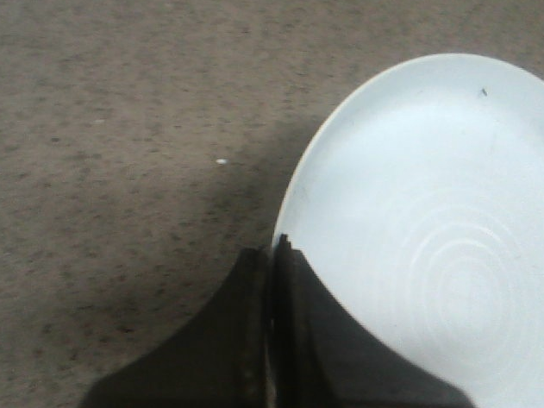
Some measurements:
In this image, the depth of the point at 26,269 is roughly 21 centimetres.
The point at 33,117 sits 24 centimetres from the camera.
Measured from the camera, the point at 117,322 is 21 centimetres away.
